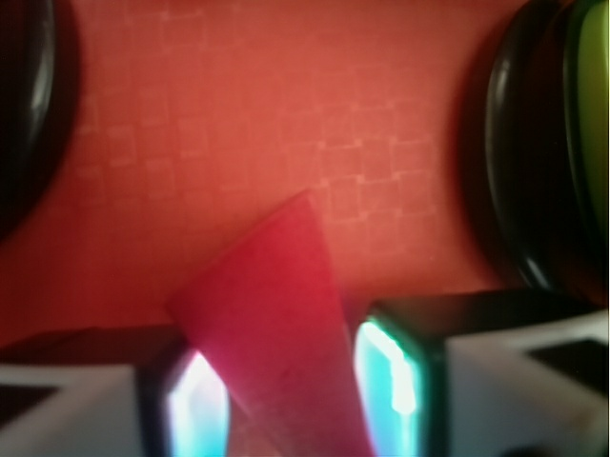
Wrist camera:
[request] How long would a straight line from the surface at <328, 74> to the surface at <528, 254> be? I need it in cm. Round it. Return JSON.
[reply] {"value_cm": 6}
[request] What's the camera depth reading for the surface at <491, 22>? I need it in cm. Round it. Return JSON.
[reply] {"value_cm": 7}
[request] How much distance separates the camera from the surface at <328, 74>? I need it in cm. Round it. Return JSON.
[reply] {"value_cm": 7}
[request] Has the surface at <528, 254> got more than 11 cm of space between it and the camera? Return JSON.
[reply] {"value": false}
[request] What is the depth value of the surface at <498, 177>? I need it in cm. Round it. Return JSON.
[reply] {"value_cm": 6}
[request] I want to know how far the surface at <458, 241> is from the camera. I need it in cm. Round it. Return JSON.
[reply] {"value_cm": 7}
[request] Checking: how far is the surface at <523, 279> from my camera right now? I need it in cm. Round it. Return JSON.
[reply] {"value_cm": 7}
